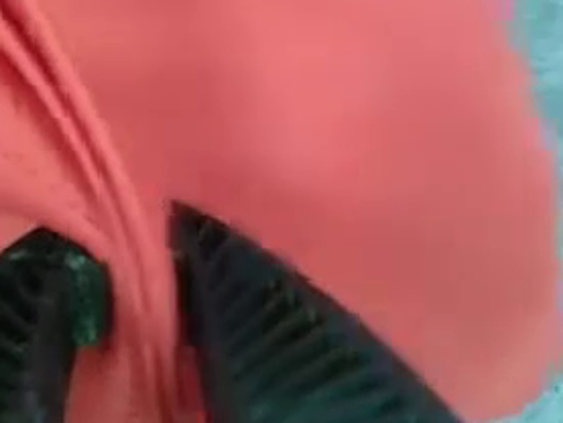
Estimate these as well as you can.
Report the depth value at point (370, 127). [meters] It's about 0.161 meters away.
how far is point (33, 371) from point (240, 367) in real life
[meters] Just about 0.022 meters.
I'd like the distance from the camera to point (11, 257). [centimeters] Point (11, 257) sits about 11.8 centimeters away.
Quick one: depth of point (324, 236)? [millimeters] 167 millimeters from the camera.
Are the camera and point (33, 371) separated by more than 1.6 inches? Yep.
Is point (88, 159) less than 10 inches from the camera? Yep.
